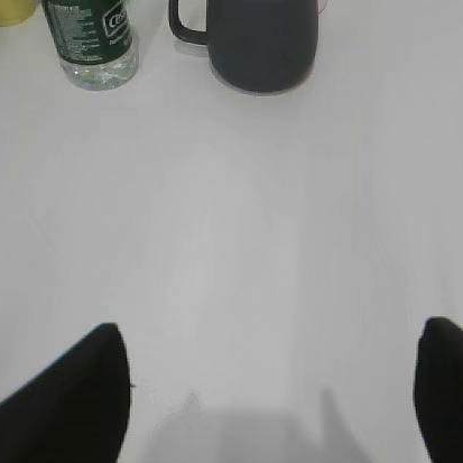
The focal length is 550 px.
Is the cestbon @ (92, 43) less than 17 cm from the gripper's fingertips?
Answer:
no
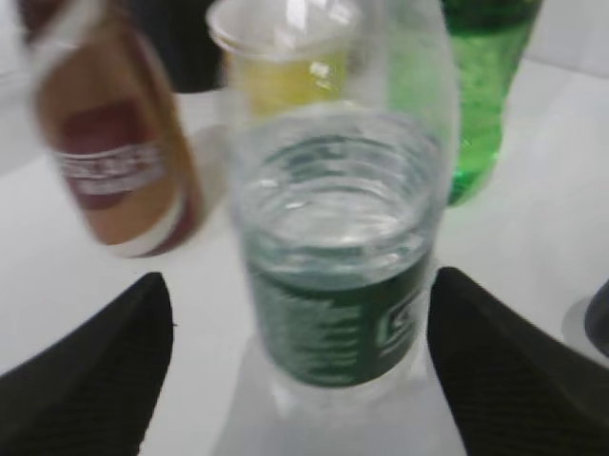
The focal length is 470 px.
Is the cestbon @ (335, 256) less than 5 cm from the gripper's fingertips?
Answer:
yes
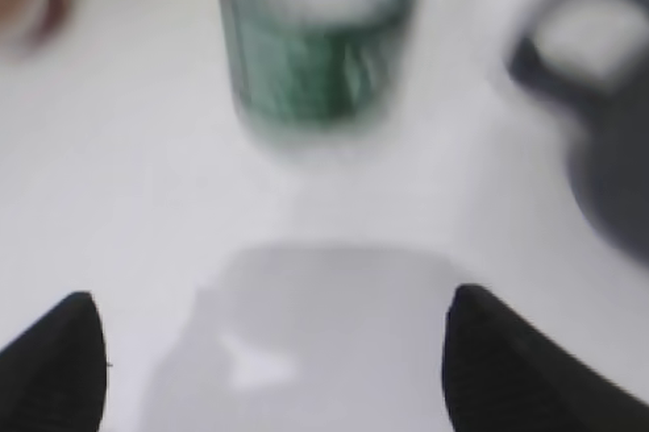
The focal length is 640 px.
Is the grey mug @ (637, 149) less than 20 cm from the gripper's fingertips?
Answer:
yes
